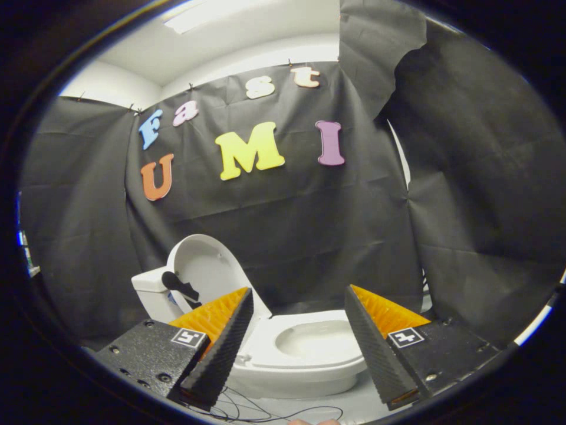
- Need depth of the point at (x=271, y=211) from the camera. Measure in inches. Tell me briefly.
- 38.8in.
- Please report the distance between the lens and the point at (x=285, y=159). Measure in inches. Tell me briefly.
- About 37.9in.
- camera to the point at (x=153, y=254) longer than camera to the point at (x=374, y=222)?
- yes
- What depth would a depth sensor at the camera report for the point at (x=293, y=277) (inches)? Tell me briefly.
- Estimated at 38.7in.
- Distance of the point at (x=257, y=151) from the lens (inches)? Tell me briefly.
- It's roughly 38.7in from the lens.
